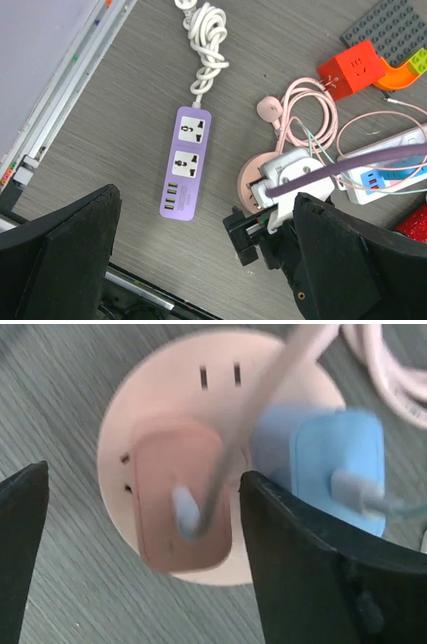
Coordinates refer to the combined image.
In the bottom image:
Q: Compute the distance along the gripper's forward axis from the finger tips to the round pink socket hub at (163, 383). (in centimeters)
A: approximately 3 centimeters
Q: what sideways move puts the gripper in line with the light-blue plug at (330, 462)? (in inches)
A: 2 inches to the right
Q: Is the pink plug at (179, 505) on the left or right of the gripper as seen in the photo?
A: right
